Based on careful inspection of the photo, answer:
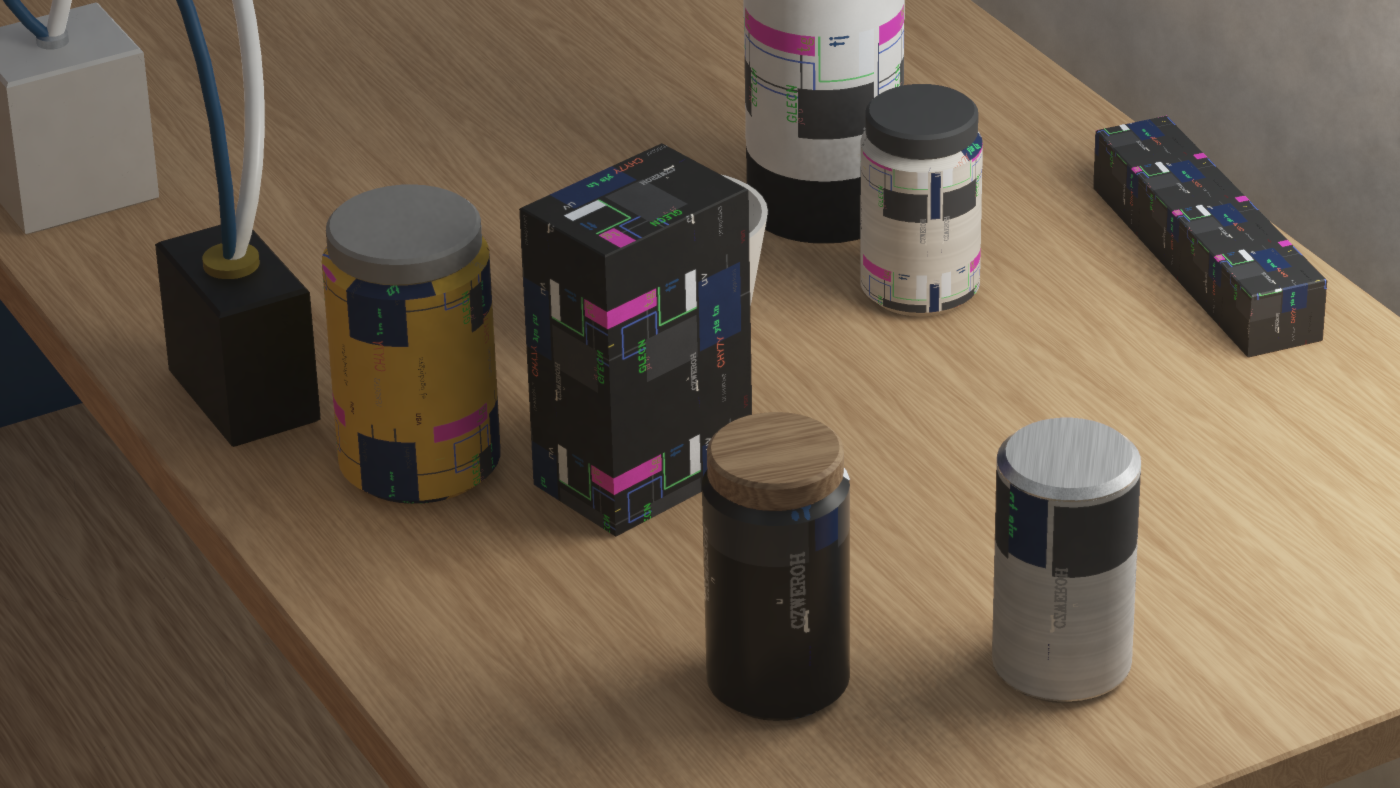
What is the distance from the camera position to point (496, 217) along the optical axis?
2.284 m

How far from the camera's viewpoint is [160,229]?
228.1 cm

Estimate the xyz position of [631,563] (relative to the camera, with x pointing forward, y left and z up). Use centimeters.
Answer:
(199.9, 3.4, -8.4)

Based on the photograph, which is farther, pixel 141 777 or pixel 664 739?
pixel 141 777

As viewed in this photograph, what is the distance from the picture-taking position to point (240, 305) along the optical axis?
80.88 inches

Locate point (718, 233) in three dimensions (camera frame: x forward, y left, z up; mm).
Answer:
(1978, -9, 78)

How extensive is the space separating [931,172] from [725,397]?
18.9 centimetres

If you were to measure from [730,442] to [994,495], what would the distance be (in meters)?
0.241

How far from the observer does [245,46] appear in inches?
82.53

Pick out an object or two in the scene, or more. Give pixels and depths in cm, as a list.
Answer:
- jar (920,200): 214.0 cm
- can (1065,559): 184.8 cm

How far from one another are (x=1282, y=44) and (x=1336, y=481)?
37.6 cm

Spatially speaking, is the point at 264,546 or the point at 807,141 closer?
the point at 264,546

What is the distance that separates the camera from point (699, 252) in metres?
1.974

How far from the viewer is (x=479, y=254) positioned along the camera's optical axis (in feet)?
6.565

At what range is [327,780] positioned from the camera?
3262mm

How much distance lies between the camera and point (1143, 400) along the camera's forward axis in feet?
6.932

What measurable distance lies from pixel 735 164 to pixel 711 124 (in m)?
0.049

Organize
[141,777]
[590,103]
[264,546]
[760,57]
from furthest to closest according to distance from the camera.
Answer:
[141,777] > [590,103] > [760,57] > [264,546]
